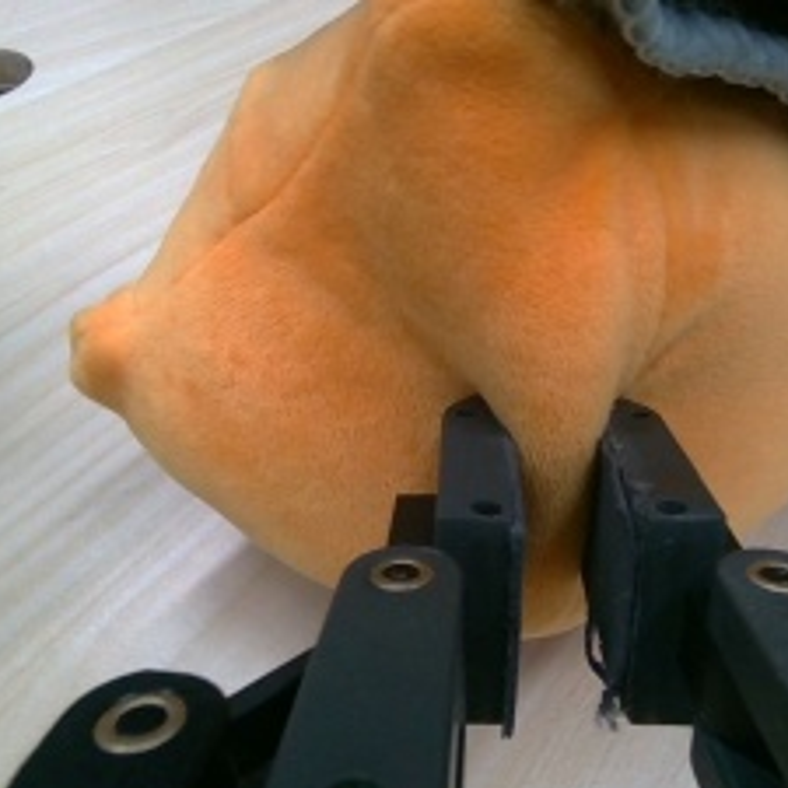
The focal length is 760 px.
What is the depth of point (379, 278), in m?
0.097
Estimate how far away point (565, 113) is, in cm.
9.9
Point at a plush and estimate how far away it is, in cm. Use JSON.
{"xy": [499, 218], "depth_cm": 10.5}
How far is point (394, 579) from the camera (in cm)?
7.1
